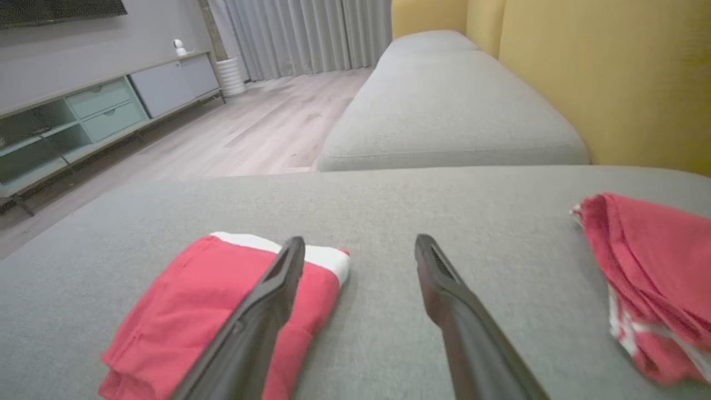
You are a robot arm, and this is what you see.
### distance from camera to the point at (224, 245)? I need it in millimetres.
252

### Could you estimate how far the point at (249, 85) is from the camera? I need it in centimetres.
357.0

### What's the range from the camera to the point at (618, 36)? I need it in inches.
17.5

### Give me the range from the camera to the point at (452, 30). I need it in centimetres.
207.6

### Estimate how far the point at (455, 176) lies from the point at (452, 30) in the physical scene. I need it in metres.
2.298

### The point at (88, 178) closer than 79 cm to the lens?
no

